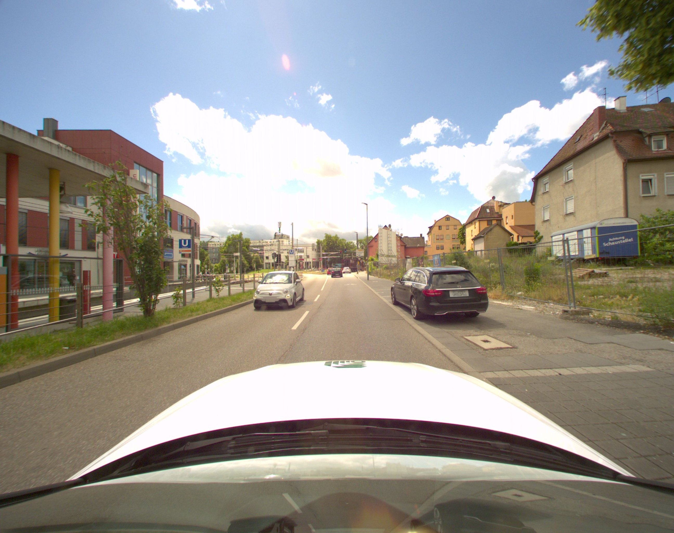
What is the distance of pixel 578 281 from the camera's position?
37.8 feet

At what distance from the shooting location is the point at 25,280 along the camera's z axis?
7.32 meters

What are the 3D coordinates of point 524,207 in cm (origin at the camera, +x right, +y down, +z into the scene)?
(3631, -1124, 5009)

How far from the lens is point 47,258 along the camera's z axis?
300 inches

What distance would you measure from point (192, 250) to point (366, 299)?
33.6 feet

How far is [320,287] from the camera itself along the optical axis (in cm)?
2127

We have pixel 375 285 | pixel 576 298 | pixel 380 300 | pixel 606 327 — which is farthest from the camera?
pixel 375 285

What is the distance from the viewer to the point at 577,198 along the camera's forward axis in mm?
22500

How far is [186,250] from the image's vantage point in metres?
14.4

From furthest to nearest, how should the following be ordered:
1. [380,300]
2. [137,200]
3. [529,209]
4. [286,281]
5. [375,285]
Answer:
[529,209] > [375,285] > [286,281] > [380,300] > [137,200]

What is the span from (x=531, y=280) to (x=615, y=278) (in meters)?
6.06

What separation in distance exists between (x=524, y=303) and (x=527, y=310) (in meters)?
1.31

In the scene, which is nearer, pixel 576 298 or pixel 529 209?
pixel 576 298

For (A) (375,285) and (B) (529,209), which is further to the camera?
(B) (529,209)

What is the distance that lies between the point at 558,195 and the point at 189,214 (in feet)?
167

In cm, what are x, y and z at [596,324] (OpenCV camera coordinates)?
(557, 127, 551)

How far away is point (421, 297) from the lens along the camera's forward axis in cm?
639

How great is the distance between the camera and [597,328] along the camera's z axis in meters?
5.22

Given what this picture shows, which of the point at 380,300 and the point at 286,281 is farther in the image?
the point at 286,281

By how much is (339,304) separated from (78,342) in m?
7.72

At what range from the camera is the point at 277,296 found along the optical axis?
9986 mm

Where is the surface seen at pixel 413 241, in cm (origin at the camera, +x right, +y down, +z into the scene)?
(1927, -631, 6748)

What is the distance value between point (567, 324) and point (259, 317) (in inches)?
321
